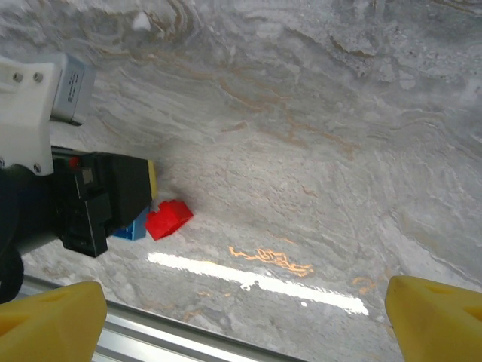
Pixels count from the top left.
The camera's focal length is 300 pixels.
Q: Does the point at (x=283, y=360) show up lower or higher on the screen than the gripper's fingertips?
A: lower
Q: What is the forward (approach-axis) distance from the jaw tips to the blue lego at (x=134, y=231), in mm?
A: 157 millimeters
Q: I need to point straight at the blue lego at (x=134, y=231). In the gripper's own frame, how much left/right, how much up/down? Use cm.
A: left 10.0 centimeters / down 8.6 centimeters
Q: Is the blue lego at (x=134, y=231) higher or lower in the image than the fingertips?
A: higher
